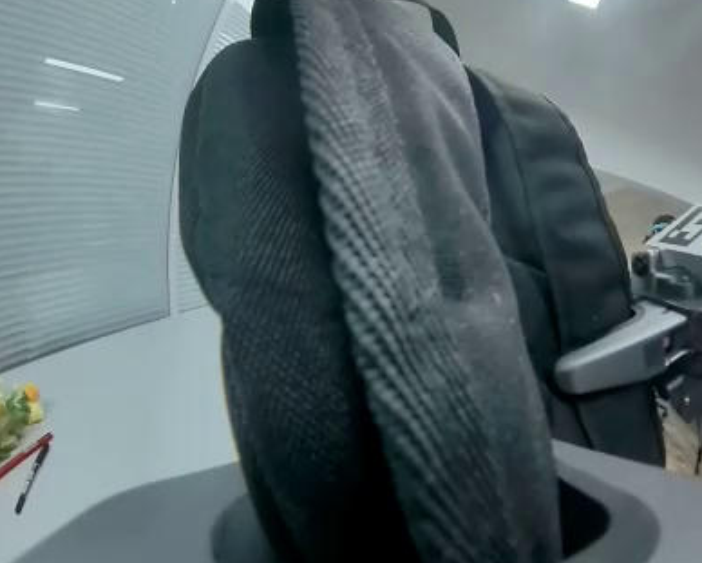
Question: In terms of distance to the camera, which is greater: the spot at pixel x=527, y=73 or the spot at pixel x=579, y=466?
Answer: The spot at pixel x=527, y=73

Question: Camera-to-spot at pixel x=516, y=69 range?
Answer: 190.7 centimeters

Question: Judging by depth only, is the spot at pixel x=531, y=66 nearer to the viewer than the spot at pixel x=630, y=466?
Answer: No

Question: If I'm looking through this camera, how far away is the spot at pixel x=569, y=471?
Answer: 5.4 centimeters

Question: Estimate the true distance between the spot at pixel x=630, y=466 and the spot at pixel x=516, y=69.
Answer: 310.3 centimeters

Question: Estimate the camera's range to the spot at pixel x=417, y=162.
Answer: 7.7 centimeters

Question: If you stretched a string from the spot at pixel x=569, y=471 straight to the spot at pixel x=579, y=466, how long would it be?
Answer: 0.5 centimeters

